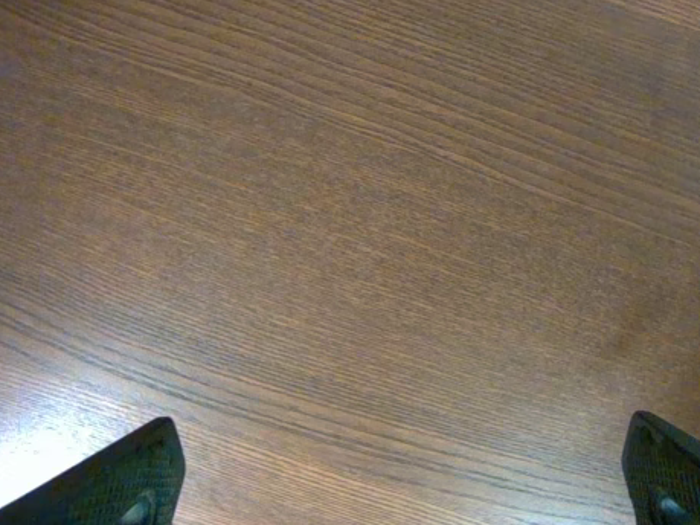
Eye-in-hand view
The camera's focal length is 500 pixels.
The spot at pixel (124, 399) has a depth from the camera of 11.2 inches.
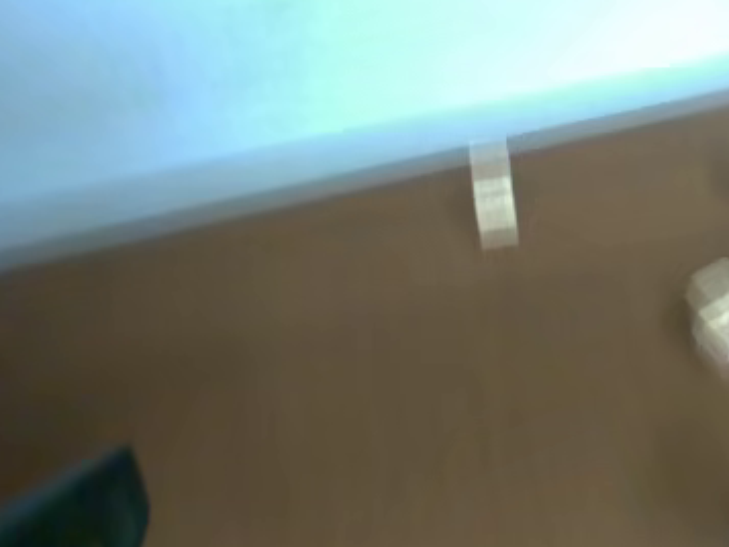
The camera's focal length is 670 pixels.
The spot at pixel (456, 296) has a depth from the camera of 19.2 inches.
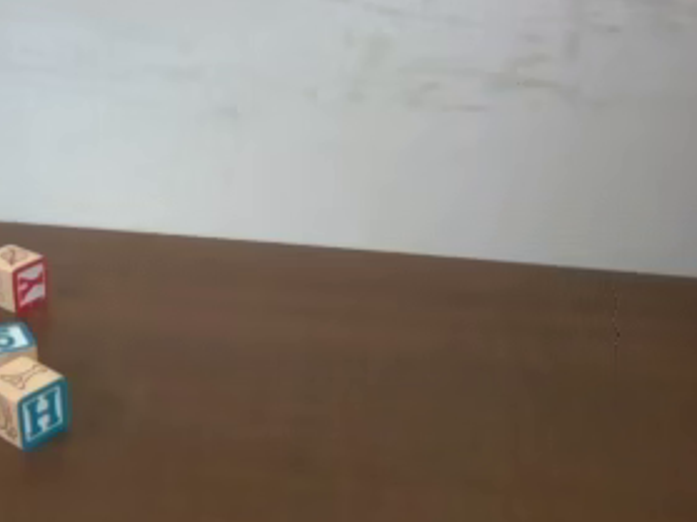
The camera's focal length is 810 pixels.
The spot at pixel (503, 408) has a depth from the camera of 17.8 inches.
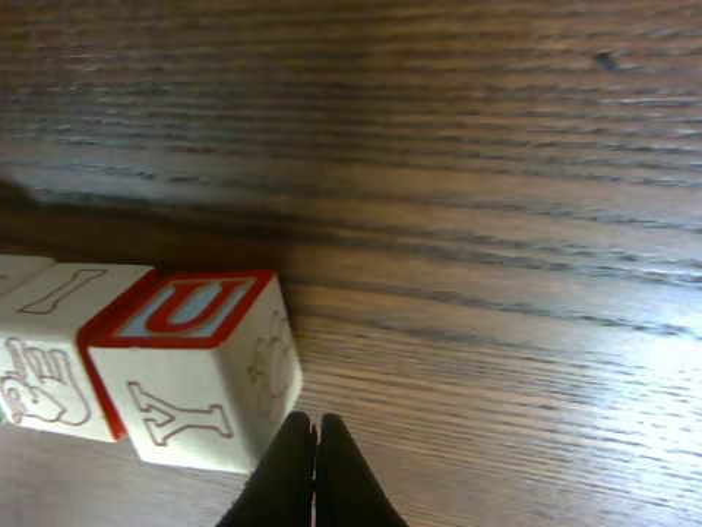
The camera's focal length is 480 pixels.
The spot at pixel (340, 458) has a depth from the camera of 2.8 inches.
